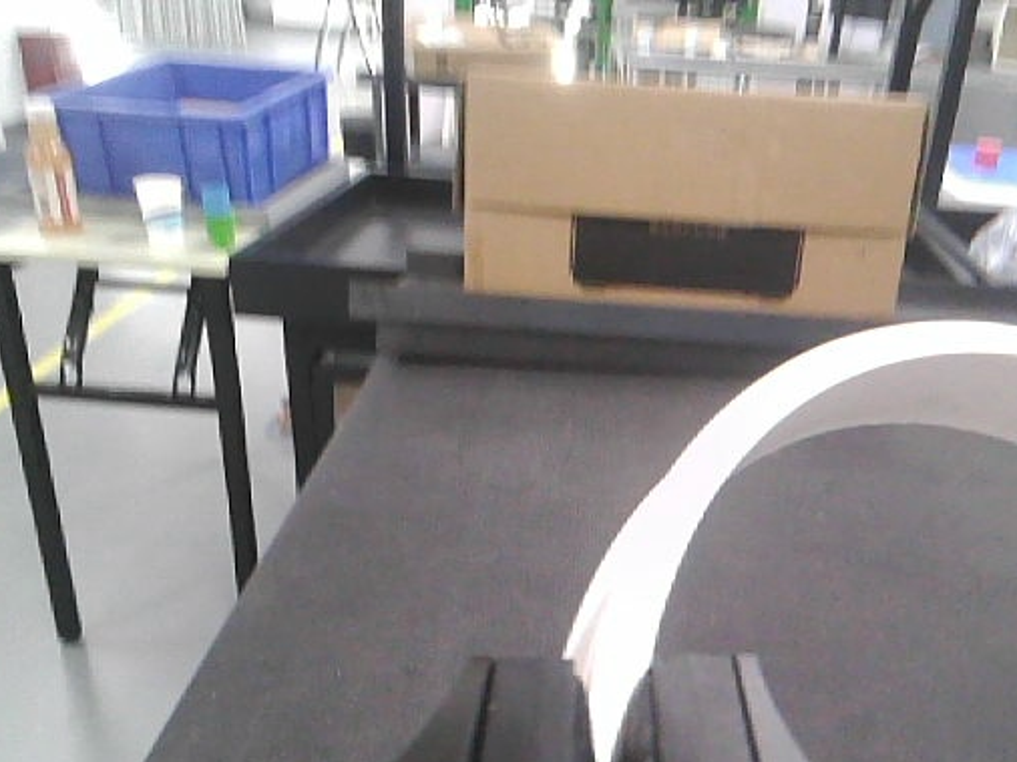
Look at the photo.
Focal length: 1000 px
The horizontal direction the blue bin at column 244, row 125 must move in the image to reach the box at column 609, row 192 is right.
the box at column 609, row 192 is the destination; in depth from the camera, the blue bin at column 244, row 125 goes closer
Pushing the bottle to the box at column 609, row 192 moves it, in depth from the camera, closer
If the box at column 609, row 192 were picked up and set down at the bottle, it would have traveled across the image to the left.
